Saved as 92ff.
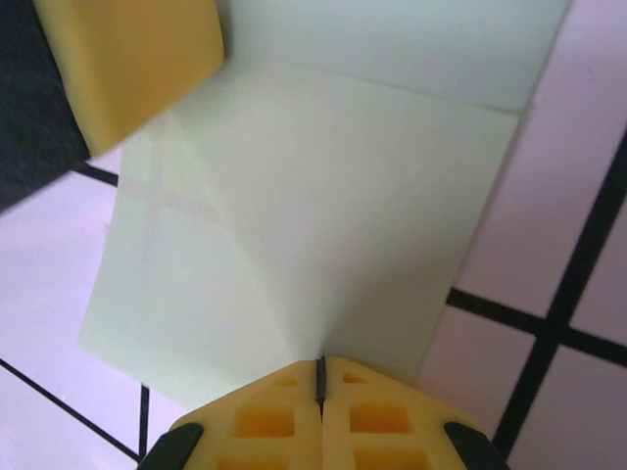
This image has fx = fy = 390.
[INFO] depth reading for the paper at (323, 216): 87 millimetres
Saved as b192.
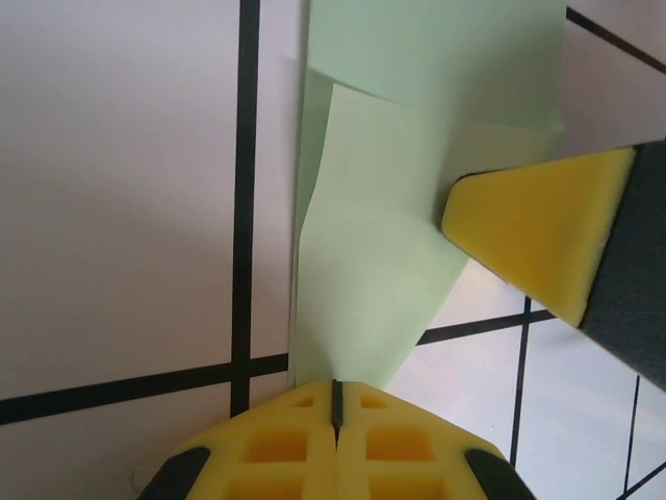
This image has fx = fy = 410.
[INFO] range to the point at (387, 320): 103 millimetres
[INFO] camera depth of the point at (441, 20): 103 millimetres
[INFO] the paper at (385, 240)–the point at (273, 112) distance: 40 millimetres
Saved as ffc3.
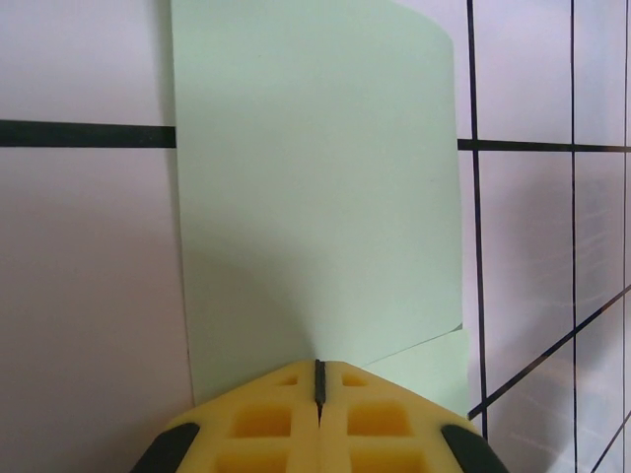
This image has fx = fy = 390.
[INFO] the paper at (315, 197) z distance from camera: 95 millimetres
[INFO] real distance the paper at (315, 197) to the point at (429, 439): 57 millimetres
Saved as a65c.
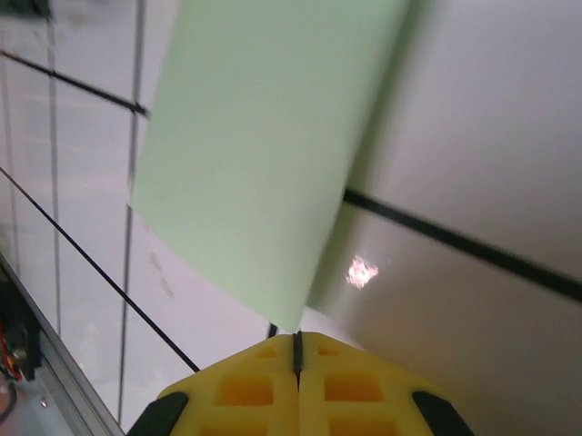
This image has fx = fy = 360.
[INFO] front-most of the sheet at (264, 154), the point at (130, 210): the sheet at (264, 154)
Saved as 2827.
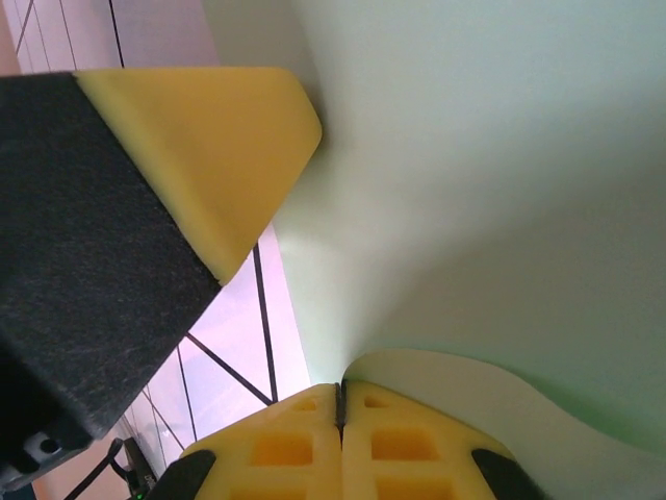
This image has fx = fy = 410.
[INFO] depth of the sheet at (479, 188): 62 millimetres
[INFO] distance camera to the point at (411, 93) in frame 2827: 67 millimetres
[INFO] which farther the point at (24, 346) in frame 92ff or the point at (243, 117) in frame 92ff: the point at (24, 346) in frame 92ff
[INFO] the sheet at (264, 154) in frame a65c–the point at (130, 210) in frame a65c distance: 99 millimetres
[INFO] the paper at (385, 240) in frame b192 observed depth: 100 millimetres
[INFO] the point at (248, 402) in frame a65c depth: 73 millimetres
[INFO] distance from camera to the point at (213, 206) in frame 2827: 63 millimetres
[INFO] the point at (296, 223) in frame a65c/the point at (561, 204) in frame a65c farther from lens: the point at (296, 223) in frame a65c
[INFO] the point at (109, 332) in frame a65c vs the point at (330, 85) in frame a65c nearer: the point at (330, 85) in frame a65c
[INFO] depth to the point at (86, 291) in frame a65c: 231 millimetres
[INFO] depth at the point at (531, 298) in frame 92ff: 72 millimetres
